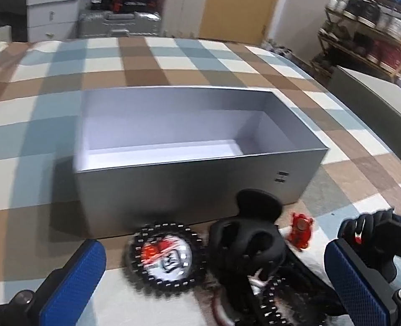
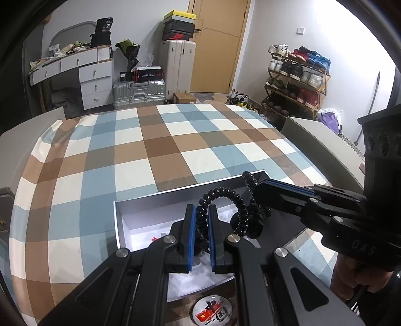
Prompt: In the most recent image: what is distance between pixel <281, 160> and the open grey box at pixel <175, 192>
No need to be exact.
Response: 29 cm.

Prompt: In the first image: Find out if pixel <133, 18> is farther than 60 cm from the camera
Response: Yes.

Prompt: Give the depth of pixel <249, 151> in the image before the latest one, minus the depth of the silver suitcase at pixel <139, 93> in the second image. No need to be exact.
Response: -86 cm.

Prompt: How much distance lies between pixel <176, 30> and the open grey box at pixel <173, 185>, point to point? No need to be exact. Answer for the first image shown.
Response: 166 cm.

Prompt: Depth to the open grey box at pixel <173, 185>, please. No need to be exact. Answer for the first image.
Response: 15 cm.

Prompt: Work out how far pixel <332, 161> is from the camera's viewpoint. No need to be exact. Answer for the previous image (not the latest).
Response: 29 cm.

